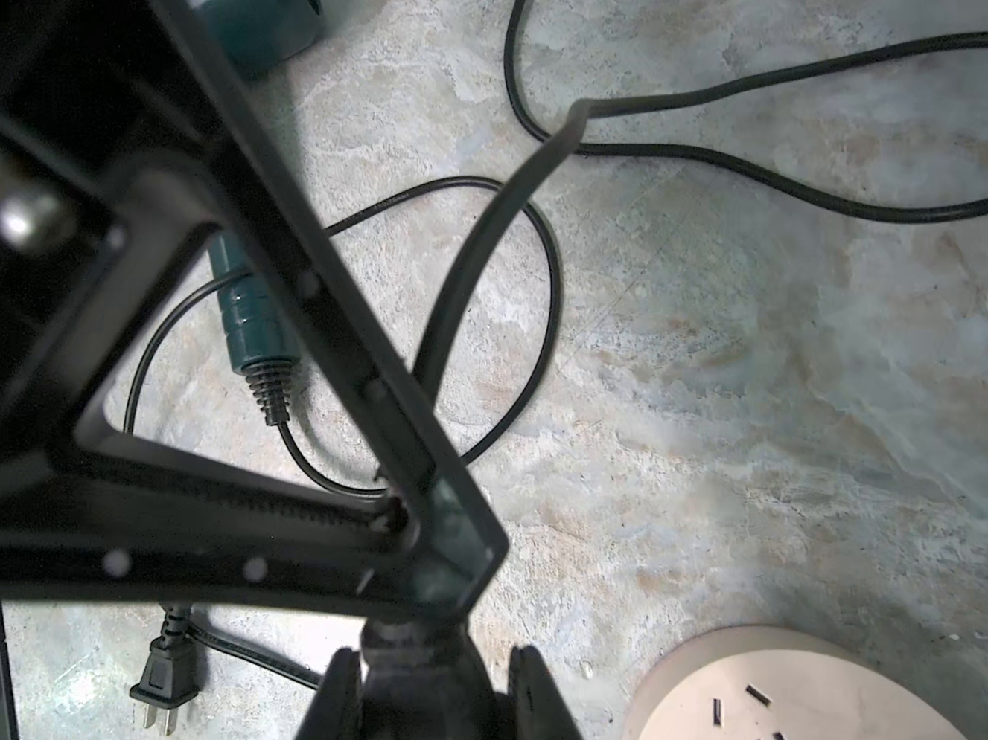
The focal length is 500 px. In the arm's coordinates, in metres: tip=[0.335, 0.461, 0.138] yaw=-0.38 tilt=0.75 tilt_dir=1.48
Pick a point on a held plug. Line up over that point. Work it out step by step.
Held plug: pixel (425, 739)
Spot straight below the gripper: (428, 678)
Error right in the image ≈ 0.004 m
Error up in the image ≈ -0.004 m
Image right, in the arm's axes = (cos(yaw), sin(yaw)) = (cos(-0.38), sin(-0.38)) = (0.929, -0.371)
Image up, in the arm's axes = (-sin(yaw), cos(yaw)) = (0.371, 0.929)
Move = error right * image right + error up * image up = 0.004 * (0.929, -0.371) + (-0.004) * (0.371, 0.929) = (0.002, -0.005) m
Target = tip + move = (0.335, 0.461) + (0.002, -0.005) = (0.337, 0.456) m
Distance to move = sqrt(0.002^2 + (-0.005)^2) = 0.005 m
Already lined up (within 0.02 m)? 0.005 < 0.02, so yes
